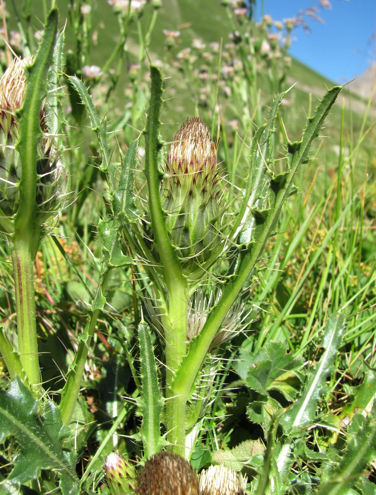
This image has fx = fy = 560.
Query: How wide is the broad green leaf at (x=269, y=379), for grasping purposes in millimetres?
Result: 25
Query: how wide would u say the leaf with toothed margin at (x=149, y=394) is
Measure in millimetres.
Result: 5
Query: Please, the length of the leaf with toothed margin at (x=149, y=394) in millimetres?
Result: 31
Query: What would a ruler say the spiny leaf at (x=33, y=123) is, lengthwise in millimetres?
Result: 48
